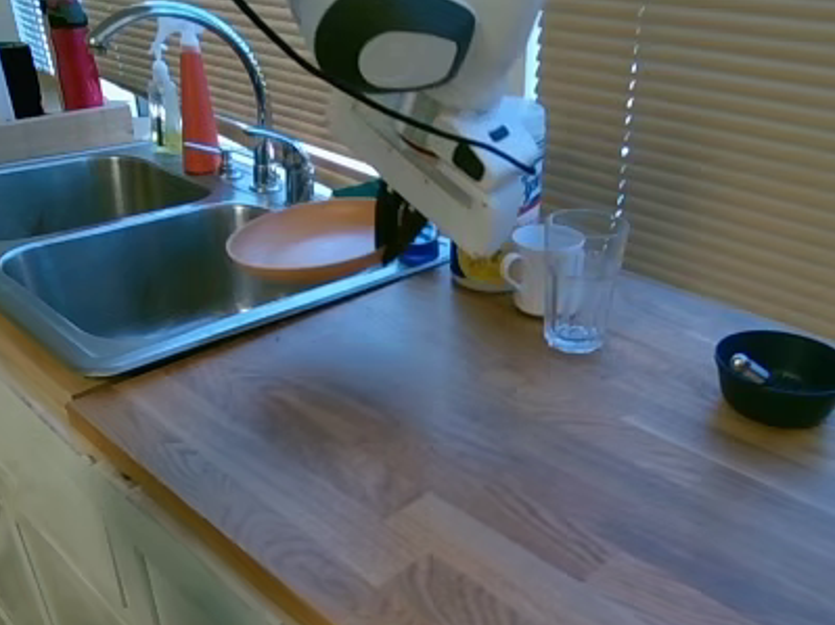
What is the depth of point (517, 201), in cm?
68.4
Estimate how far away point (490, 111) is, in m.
0.642
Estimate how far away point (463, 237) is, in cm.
70.5
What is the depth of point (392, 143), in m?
0.704
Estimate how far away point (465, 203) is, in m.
0.687
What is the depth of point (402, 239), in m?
0.775
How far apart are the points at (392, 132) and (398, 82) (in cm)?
14.1
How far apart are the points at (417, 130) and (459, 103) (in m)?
0.043
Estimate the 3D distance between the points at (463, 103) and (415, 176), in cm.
9.9
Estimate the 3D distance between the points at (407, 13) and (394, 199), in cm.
23.7
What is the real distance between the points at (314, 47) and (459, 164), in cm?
15.1
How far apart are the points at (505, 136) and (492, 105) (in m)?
0.027
